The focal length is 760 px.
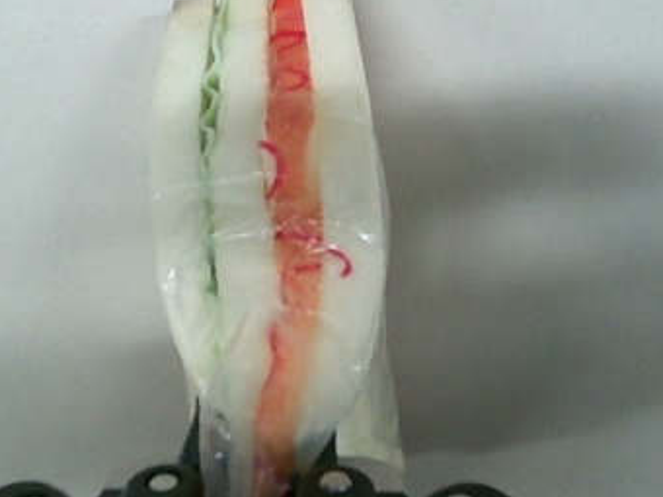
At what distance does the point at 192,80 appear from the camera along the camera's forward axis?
0.161m

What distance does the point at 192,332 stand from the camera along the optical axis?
5.41 inches

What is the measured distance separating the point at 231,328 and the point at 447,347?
12.4 cm

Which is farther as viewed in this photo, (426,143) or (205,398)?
(426,143)

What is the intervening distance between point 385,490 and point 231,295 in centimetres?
4.4

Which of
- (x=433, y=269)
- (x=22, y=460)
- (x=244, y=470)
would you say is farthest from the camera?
(x=22, y=460)

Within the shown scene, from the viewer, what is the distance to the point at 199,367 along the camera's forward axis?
0.135 metres

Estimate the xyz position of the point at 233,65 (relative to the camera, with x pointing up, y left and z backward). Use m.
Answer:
(0.040, 0.021, -0.161)

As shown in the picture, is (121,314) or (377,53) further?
(121,314)

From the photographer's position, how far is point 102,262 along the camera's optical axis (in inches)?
9.30

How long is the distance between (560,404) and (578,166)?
0.079m

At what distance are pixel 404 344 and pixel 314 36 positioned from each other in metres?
0.115

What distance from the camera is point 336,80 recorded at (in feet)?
0.508

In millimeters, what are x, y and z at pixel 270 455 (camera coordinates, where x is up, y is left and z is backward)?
(-33, 10, -126)

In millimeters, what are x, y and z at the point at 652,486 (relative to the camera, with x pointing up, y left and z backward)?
(-79, -107, -259)

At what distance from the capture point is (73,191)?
22.9 centimetres

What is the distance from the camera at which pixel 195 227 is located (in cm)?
14.4

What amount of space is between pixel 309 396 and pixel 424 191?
0.112 meters

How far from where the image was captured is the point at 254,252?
0.140 metres

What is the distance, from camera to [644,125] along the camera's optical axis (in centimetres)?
22.1

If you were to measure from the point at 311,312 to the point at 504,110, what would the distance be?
4.49 inches

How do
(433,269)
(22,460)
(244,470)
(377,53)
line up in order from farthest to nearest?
(22,460)
(433,269)
(377,53)
(244,470)
